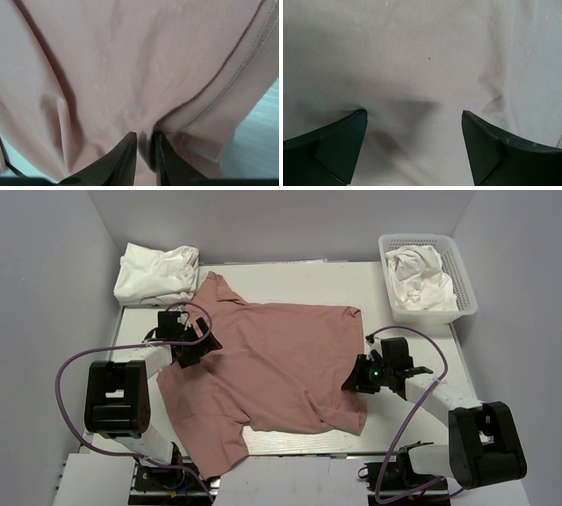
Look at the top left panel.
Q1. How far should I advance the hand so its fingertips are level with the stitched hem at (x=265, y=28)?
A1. 2.2 cm

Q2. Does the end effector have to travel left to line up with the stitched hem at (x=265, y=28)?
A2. nope

